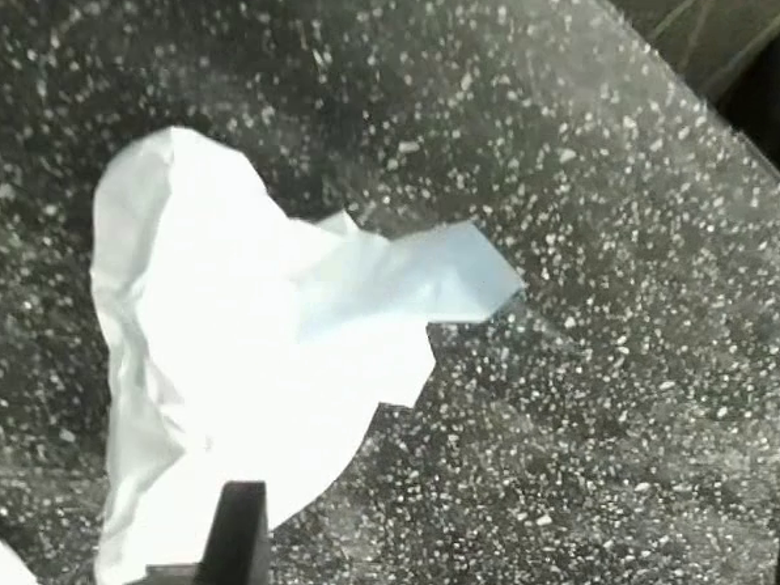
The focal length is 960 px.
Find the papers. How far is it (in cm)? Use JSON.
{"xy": [237, 355], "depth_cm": 23.1}
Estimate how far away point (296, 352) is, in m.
0.24
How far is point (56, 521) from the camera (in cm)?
32.3
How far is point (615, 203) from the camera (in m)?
0.27
